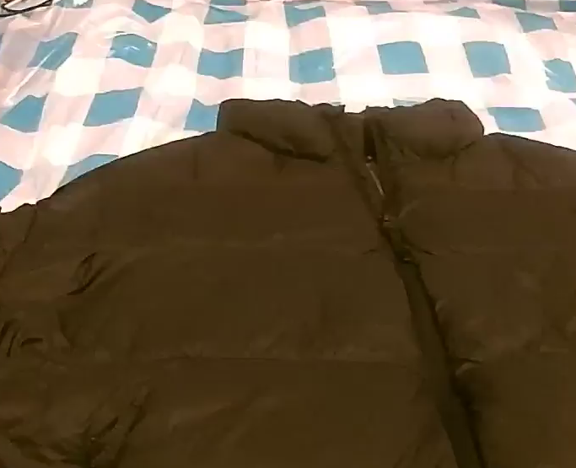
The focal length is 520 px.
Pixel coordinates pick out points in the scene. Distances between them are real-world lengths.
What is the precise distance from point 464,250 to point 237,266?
0.487ft

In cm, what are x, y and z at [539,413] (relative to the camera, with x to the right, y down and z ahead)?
(11.4, 7.4, 20.4)

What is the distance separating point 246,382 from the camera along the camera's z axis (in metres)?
0.222

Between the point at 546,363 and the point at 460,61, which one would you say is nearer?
the point at 546,363

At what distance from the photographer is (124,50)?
601 millimetres

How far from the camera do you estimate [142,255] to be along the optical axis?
1.010 feet

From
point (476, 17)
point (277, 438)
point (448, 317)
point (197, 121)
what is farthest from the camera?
point (476, 17)

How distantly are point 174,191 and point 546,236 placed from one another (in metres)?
0.270

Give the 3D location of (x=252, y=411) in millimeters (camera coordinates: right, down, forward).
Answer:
(-14, 73, 207)

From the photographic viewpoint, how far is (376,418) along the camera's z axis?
0.679ft

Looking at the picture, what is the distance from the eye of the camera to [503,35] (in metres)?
0.636

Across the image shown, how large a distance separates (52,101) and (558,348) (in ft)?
1.796

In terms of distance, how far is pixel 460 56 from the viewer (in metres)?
0.609

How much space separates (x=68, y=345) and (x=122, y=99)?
37.5 cm

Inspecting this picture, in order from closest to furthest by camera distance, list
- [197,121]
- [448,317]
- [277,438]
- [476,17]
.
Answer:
[277,438] < [448,317] < [197,121] < [476,17]

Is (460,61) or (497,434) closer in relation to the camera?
(497,434)

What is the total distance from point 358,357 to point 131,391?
0.106 metres

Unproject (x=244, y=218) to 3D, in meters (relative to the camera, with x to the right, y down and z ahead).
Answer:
(-0.029, -0.011, 0.356)

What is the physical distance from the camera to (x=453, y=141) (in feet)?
1.490

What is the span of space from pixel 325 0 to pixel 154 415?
26.48 inches

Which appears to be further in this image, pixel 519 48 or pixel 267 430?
pixel 519 48

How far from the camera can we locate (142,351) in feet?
0.784

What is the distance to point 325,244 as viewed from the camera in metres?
0.337
